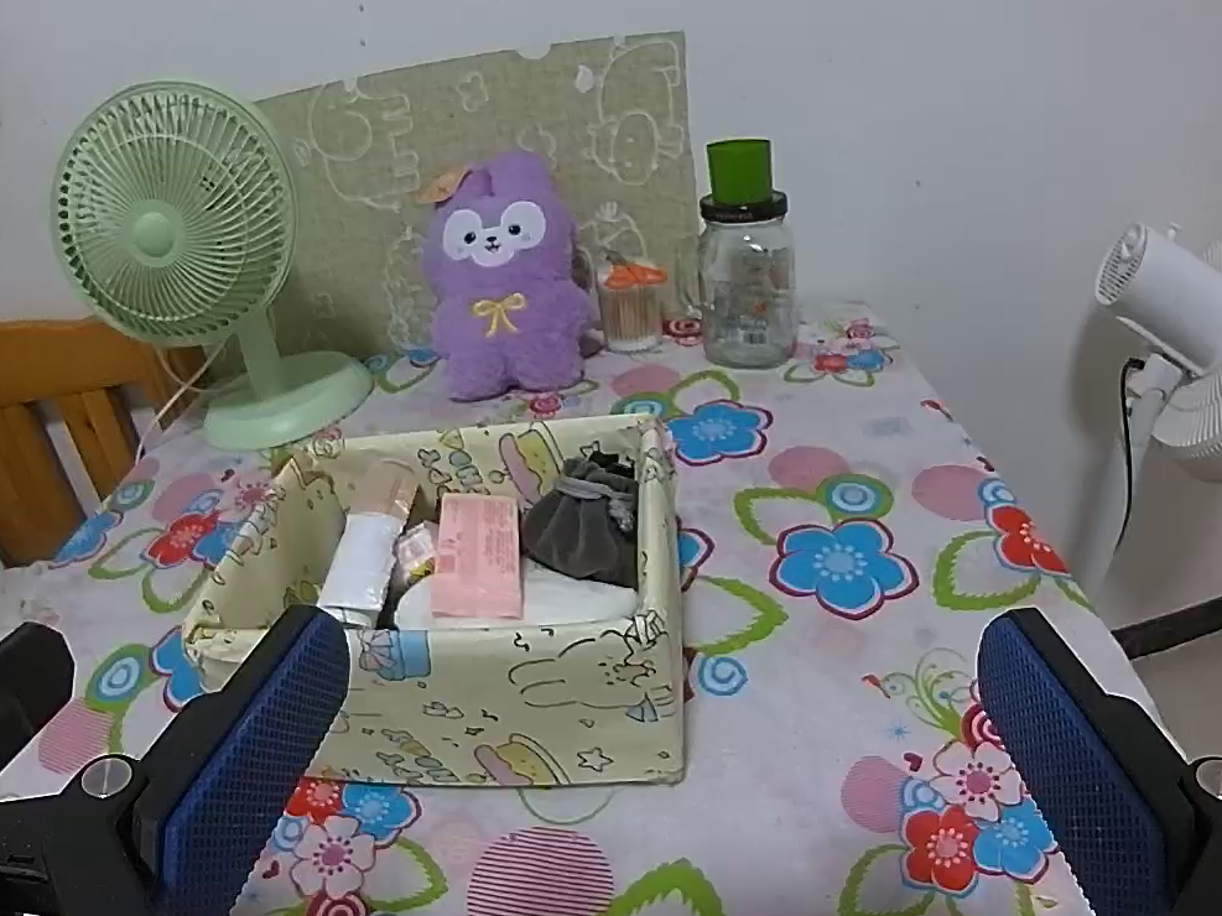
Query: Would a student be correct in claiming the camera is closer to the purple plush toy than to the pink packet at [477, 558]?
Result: No.
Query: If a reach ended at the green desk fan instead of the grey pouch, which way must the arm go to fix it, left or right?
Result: Right.
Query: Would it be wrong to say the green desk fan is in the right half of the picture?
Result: Yes.
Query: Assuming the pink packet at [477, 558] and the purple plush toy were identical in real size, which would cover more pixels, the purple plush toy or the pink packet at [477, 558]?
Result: The pink packet.
